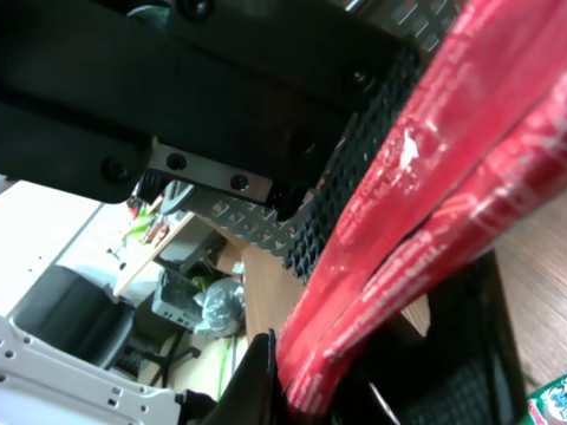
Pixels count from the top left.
[request] For this image, is the spot at [324, 367] less than 4 cm away from the camera? Yes or no?
[reply] no
[request] For this image, is the spot at [14, 56] less than 4 cm away from the camera? Yes or no?
[reply] no
[request] For this image, is the spot at [145, 275] less than 100 cm away from the camera? Yes or no?
[reply] no
[request] For this image, is the spot at [209, 231] less than 300 cm away from the camera? Yes or no?
[reply] yes
[request] For this image, is the spot at [15, 19] less than 20 cm away from the camera? Yes or no?
[reply] yes
[request] For this image, is the spot at [112, 63] less than 21 cm away from the camera? Yes or no?
[reply] yes
